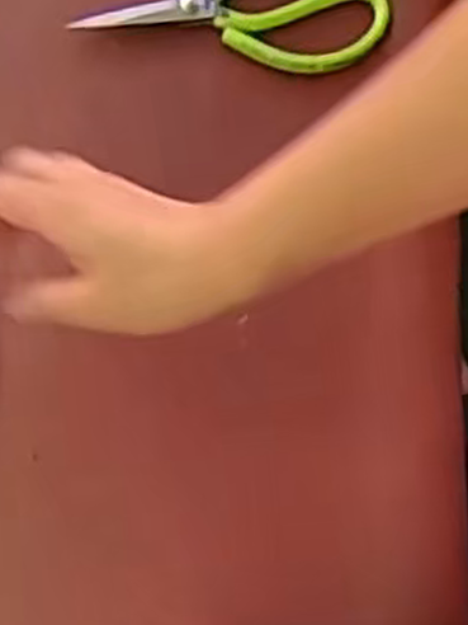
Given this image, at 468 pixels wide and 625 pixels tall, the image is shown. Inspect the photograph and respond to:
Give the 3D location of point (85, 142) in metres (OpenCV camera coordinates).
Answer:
(-0.095, -0.106, 0.653)

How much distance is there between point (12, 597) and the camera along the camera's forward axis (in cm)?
56.4

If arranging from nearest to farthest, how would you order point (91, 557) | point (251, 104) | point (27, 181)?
point (27, 181)
point (91, 557)
point (251, 104)

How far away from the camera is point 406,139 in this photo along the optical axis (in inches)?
16.76

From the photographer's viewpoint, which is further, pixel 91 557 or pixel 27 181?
pixel 91 557

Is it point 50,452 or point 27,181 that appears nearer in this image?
point 27,181

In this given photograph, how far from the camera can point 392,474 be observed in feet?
1.997

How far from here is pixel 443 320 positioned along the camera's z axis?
24.12 inches

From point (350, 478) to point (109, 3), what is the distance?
1.093ft

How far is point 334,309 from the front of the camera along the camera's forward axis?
603mm

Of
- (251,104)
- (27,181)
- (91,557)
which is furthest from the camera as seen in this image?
(251,104)

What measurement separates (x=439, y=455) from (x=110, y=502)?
0.200 m

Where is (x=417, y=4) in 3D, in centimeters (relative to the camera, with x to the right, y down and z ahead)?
(11.1, -18.6, 66.9)

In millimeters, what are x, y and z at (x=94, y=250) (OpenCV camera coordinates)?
(-65, -28, 473)

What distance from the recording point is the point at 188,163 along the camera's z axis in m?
0.659

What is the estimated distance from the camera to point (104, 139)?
0.652 metres

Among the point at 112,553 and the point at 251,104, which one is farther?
the point at 251,104

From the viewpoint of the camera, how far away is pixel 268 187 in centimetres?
45.3

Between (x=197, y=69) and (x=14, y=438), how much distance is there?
258 mm

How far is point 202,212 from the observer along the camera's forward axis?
1.561 feet

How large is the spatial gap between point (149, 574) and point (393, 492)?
0.155 meters

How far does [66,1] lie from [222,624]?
400 millimetres

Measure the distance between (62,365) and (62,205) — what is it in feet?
0.434
